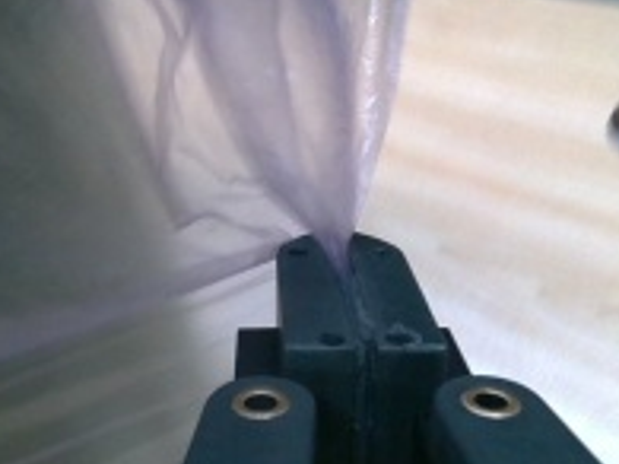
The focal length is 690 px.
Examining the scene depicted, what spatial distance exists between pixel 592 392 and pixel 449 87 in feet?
0.540

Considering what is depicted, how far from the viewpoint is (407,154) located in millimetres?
295

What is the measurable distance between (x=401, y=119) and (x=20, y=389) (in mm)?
193

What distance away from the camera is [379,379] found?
0.077m

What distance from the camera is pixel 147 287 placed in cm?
22.7

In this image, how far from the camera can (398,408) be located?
7.8 centimetres

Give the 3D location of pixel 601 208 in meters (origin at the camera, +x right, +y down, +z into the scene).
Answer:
(0.106, -0.009, 0.256)

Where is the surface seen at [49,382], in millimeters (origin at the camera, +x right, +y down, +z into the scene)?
(-82, 47, 213)

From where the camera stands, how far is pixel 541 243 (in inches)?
9.79

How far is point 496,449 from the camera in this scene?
63 mm

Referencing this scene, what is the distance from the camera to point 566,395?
20.6 cm

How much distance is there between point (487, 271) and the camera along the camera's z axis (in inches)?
9.59

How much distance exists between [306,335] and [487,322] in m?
0.162

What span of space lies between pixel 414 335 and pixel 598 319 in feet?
0.535

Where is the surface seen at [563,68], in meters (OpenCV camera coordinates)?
(0.115, -0.074, 0.319)

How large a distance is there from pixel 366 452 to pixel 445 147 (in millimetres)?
230

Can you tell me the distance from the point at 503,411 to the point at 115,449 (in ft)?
0.527

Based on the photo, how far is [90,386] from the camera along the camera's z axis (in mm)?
213
